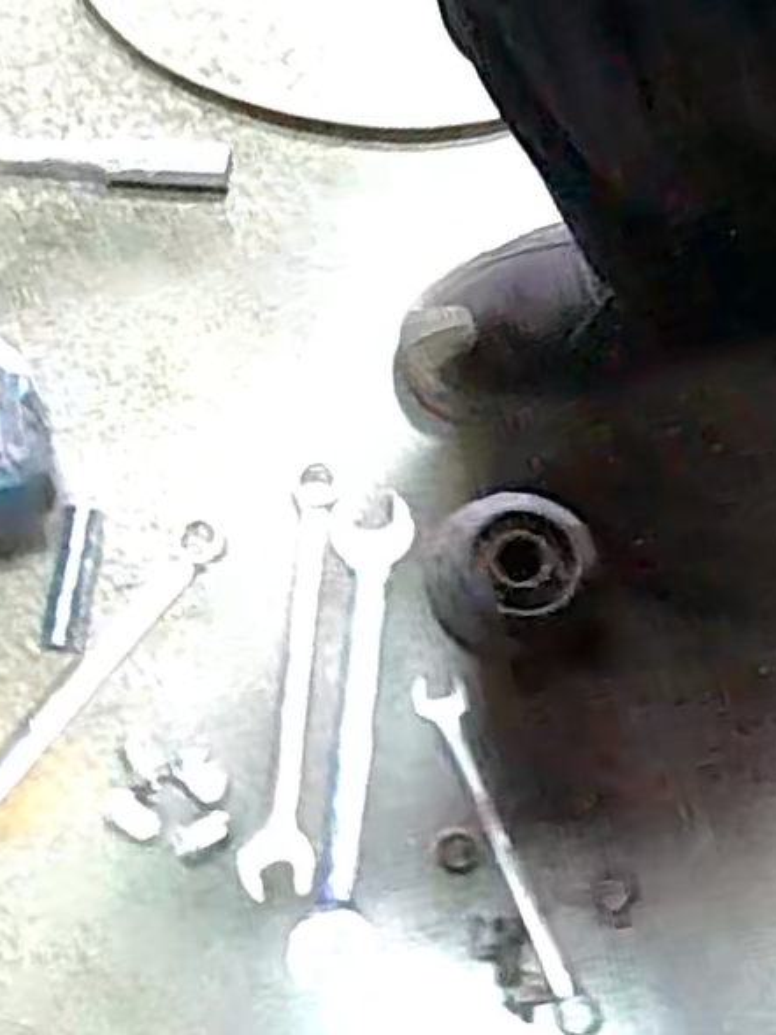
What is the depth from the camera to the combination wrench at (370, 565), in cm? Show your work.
Edges: (383, 491), (339, 979)
True size across the view ≈ 25.0 cm
Size in pixels = √((383 − 339)² + (979 − 491)²) = 490 px
Focal length ≈ 1150 px
Distance from the camera = focal length × true size / size in pixels = 1150 × 25.0 / 490 = 58.7 cm
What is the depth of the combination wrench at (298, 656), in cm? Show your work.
Edges: (321, 464), (293, 889)
True size across the view ≈ 22.1 cm
Size in pixels = √((321 − 293)² + (889 − 464)²) = 426 px
Distance from the camera = focal length × true size / size in pixels = 1150 × 22.1 / 426 = 59.7 cm
